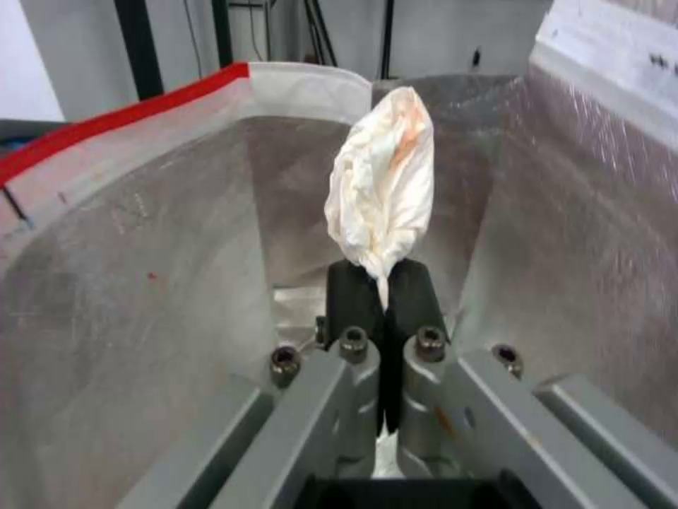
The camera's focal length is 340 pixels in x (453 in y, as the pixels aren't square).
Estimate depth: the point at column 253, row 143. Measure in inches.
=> 9.7
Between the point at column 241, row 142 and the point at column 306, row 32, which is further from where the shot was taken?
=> point at column 306, row 32
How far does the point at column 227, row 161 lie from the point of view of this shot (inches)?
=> 9.4
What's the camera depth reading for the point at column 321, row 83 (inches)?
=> 9.5
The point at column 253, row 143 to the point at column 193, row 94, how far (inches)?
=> 1.9
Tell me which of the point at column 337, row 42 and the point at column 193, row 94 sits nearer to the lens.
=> point at column 193, row 94
